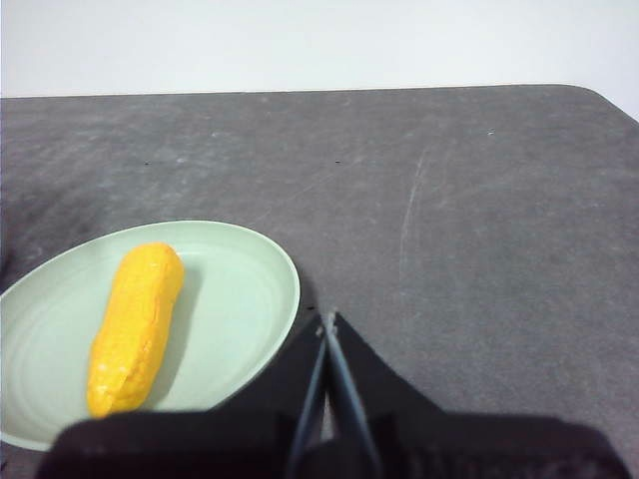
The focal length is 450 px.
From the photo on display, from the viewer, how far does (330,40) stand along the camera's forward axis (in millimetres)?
711

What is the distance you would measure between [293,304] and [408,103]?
488mm

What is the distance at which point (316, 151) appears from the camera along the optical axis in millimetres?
544

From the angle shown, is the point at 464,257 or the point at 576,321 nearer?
the point at 576,321

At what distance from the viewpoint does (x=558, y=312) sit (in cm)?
30.1

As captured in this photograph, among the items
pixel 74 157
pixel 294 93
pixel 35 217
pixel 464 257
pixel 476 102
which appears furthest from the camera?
pixel 294 93

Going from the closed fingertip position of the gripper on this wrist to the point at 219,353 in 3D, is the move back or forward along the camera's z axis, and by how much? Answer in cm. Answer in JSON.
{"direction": "forward", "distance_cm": 14.6}

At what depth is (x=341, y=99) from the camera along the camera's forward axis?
0.715 m

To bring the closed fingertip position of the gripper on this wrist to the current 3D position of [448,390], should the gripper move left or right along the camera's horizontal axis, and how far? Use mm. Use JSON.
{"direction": "right", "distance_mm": 69}

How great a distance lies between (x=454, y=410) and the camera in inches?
9.64

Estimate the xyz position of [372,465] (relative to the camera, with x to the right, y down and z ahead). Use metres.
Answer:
(0.007, 0.037, 0.073)

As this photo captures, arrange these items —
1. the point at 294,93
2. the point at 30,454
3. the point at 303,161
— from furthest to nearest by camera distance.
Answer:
the point at 294,93 → the point at 303,161 → the point at 30,454

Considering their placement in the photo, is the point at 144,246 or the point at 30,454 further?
the point at 144,246

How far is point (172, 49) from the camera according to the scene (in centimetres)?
73.9

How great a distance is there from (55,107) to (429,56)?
61.8 cm

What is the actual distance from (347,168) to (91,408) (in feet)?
1.146

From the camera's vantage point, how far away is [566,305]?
0.306m

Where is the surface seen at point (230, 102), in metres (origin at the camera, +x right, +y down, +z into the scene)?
(-0.157, -0.219, 0.727)

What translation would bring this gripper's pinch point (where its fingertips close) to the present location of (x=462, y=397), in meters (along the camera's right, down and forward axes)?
(0.075, 0.063, 0.117)

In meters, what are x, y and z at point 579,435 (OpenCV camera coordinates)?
(0.031, 0.024, 0.056)

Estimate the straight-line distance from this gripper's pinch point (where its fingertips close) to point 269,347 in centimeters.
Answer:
14.9

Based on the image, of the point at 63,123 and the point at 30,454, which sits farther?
the point at 63,123

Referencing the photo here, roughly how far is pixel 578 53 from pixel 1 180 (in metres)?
0.807

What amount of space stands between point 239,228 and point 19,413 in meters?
0.182

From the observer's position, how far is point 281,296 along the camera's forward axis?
0.309 metres

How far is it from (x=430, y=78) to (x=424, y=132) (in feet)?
0.652

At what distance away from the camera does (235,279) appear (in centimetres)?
33.7
